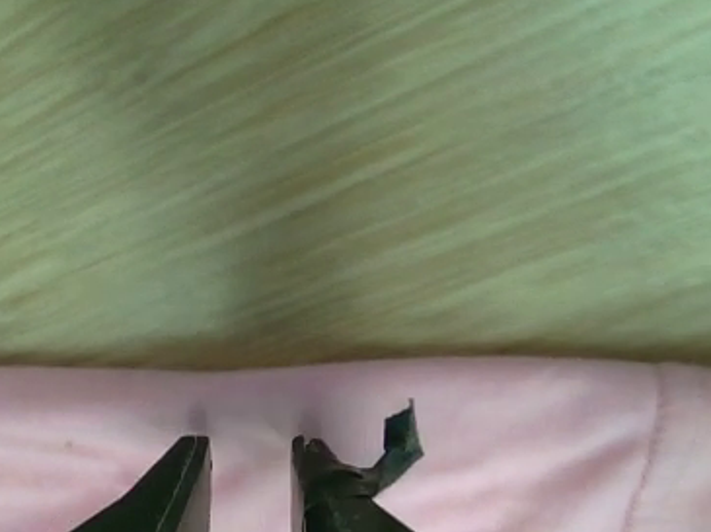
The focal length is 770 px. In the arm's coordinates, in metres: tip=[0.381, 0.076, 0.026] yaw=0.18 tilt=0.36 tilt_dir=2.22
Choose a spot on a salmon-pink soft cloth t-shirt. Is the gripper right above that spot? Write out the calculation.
Salmon-pink soft cloth t-shirt: at (573, 474)
Where the gripper would land: (257, 424)
Gap right in the picture ≈ 0.065 m
Gap up in the picture ≈ -0.006 m
Picture right, in the arm's axes = (cos(yaw), sin(yaw)) = (cos(0.18), sin(0.18)) = (0.984, 0.179)
Picture up, in the arm's axes = (-sin(yaw), cos(yaw)) = (-0.179, 0.984)
Move = gap right × picture right + gap up × picture up = 0.065 × (0.984, 0.179) + (-0.006) × (-0.179, 0.984) = (0.065, 0.006) m
Target = tip + move = (0.381, 0.076) + (0.065, 0.006) = (0.446, 0.082) m
Distance to move = √(0.065² + 0.006²) = 0.065 m
Lined up (within 0.02 m)? 0.065 ≥ 0.02, so no
